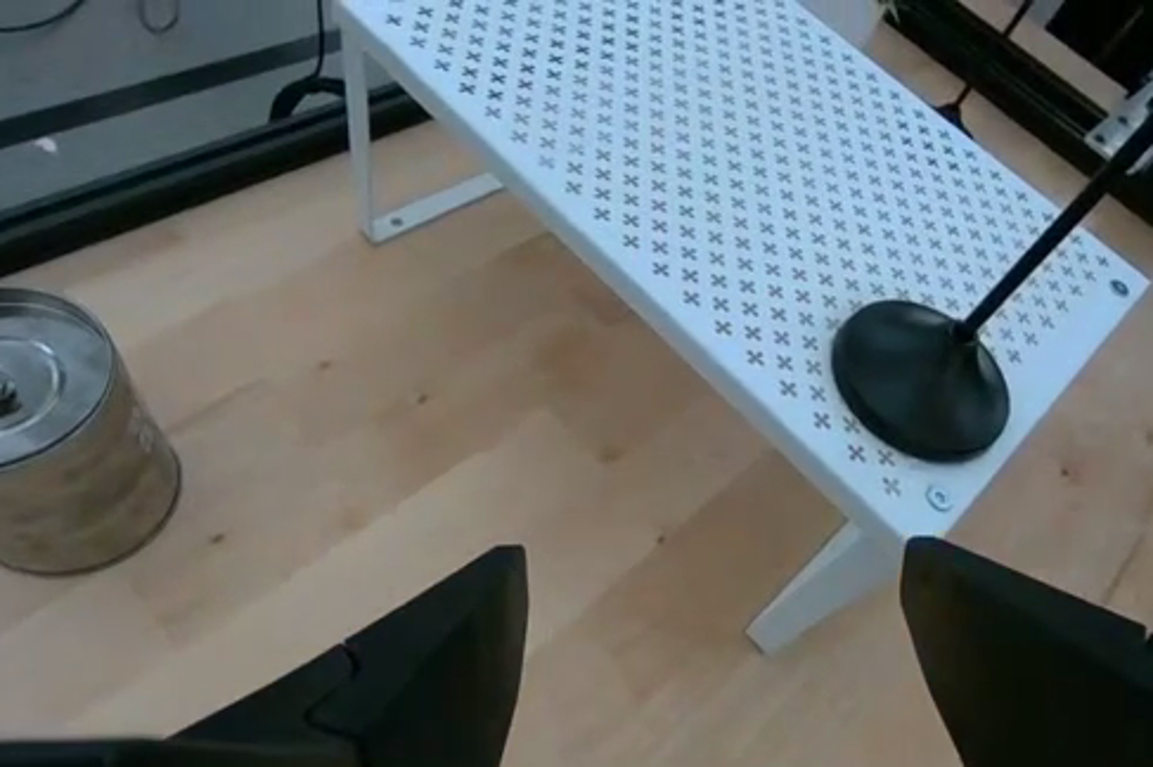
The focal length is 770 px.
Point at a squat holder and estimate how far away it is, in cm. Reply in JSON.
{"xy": [13, 427], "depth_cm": 25.0}
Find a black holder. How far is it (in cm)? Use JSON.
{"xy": [919, 377], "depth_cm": 26.4}
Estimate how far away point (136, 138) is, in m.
1.494
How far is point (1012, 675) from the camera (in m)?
0.080
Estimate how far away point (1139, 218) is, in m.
0.647
